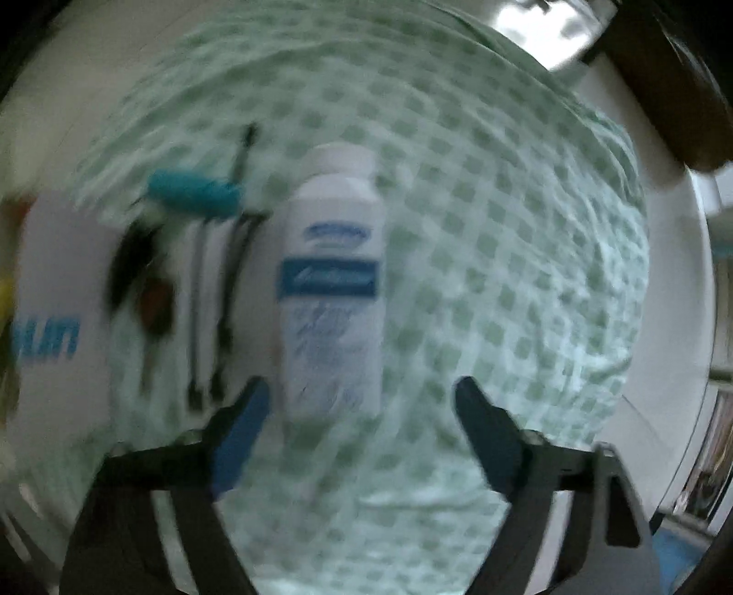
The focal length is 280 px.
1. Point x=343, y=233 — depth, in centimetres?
10.9
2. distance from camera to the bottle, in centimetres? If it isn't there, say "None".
10.7
